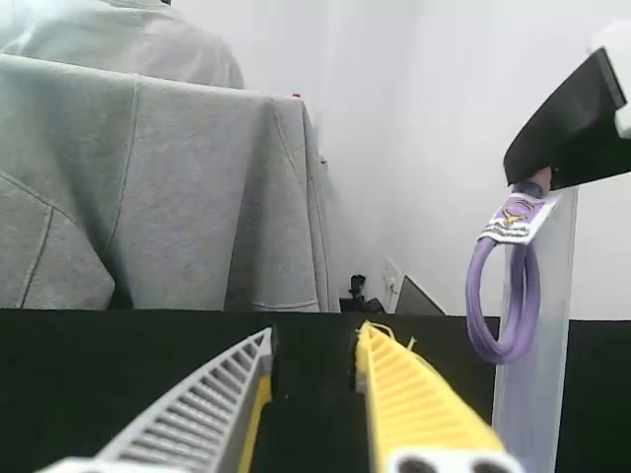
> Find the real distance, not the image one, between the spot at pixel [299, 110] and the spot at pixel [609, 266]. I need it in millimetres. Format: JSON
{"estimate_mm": 635}
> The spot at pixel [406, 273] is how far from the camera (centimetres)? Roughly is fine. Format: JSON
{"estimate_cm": 161}
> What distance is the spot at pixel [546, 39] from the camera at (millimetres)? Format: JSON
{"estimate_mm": 999}
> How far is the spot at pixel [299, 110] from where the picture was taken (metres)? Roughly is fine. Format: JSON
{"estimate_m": 0.65}
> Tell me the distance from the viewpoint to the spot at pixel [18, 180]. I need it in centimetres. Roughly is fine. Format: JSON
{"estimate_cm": 50}
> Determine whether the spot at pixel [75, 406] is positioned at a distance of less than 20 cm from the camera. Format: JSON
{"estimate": false}
